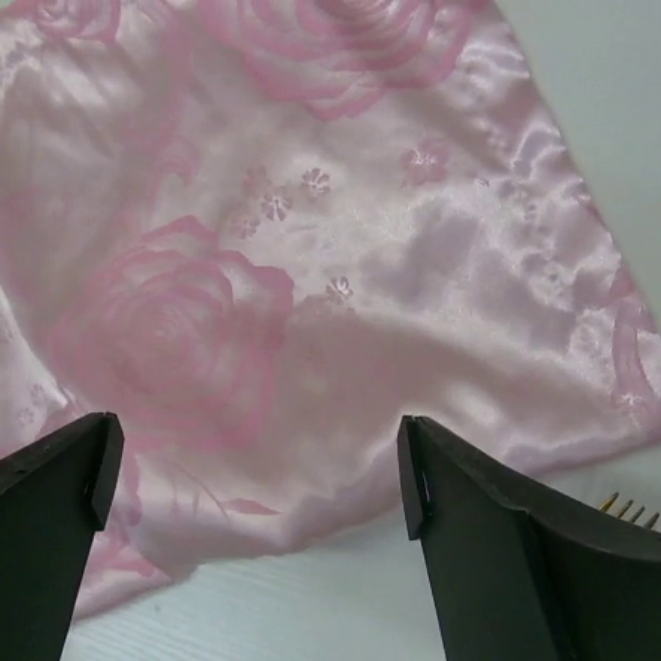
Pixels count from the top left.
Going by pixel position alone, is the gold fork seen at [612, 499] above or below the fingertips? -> In the picture, the gold fork seen at [612, 499] is below the fingertips.
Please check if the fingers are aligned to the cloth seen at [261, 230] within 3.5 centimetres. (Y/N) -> N.
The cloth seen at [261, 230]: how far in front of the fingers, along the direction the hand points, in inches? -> Approx. 7 inches.
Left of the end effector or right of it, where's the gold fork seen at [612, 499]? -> Should be right.
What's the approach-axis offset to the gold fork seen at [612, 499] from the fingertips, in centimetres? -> That'd be 4 centimetres.
